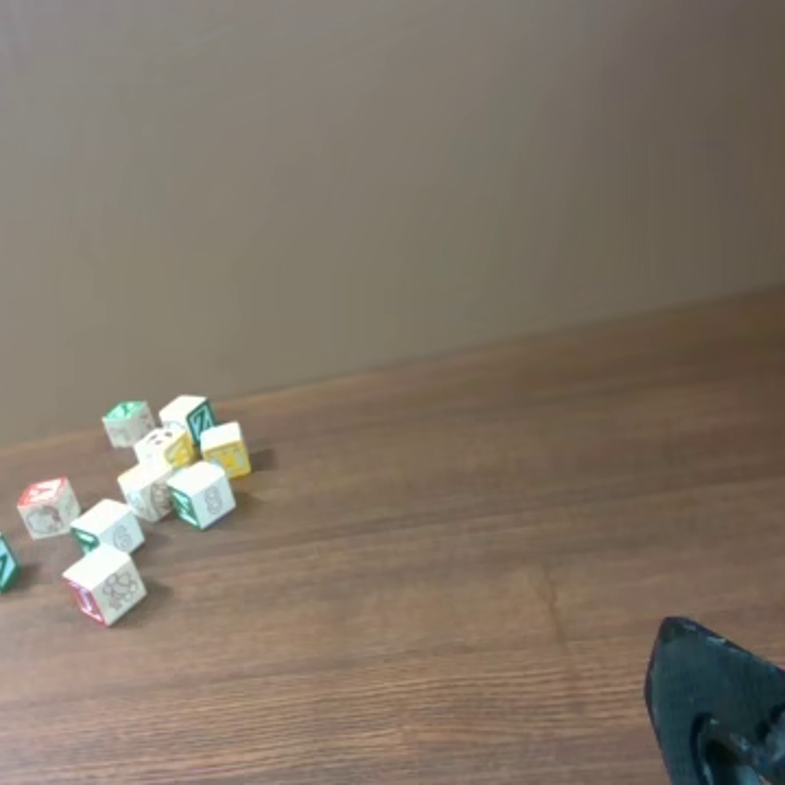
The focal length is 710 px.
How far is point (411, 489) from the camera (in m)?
0.450
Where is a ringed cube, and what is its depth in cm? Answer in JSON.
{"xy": [49, 509], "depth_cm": 49.6}
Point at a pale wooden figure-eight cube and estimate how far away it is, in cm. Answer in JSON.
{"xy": [103, 576], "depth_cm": 39.6}
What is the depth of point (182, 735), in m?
0.320
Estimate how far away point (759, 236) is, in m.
0.573
